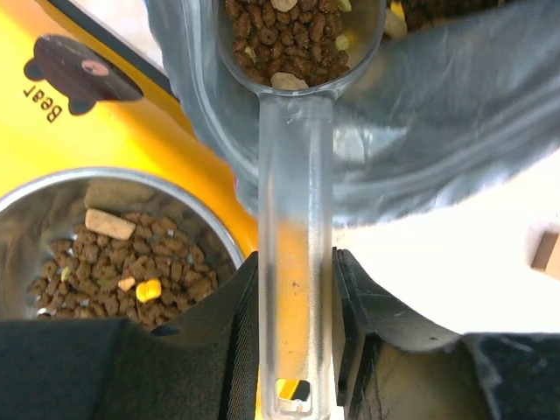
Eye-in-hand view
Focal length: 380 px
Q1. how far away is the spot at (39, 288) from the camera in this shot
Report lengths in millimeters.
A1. approximately 202mm

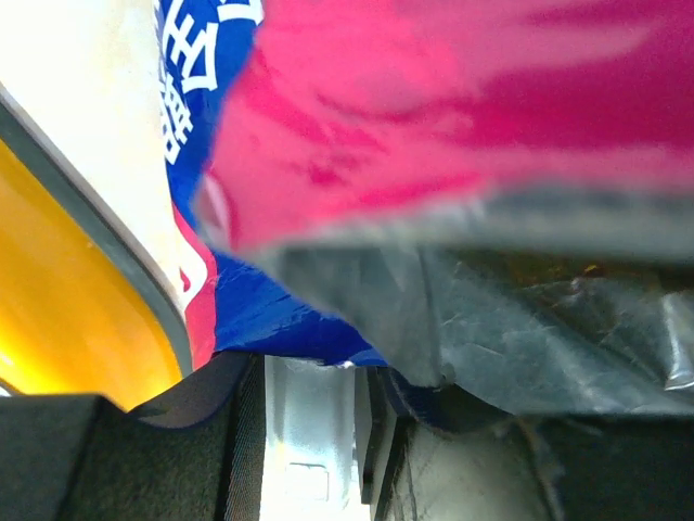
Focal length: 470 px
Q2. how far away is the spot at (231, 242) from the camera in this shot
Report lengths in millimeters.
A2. approximately 137mm

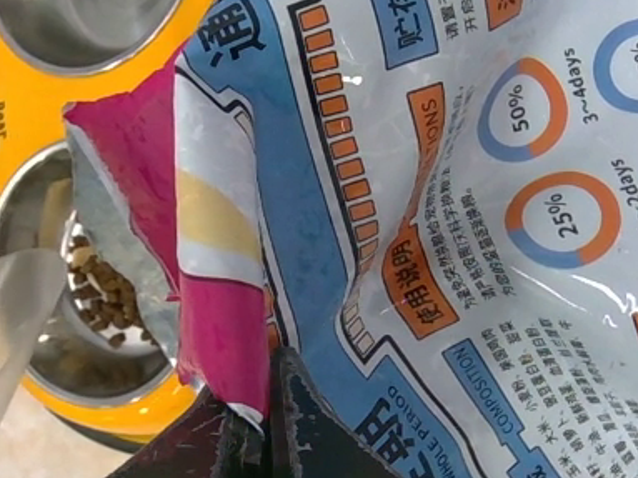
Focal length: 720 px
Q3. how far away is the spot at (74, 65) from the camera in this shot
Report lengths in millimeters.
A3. approximately 369mm

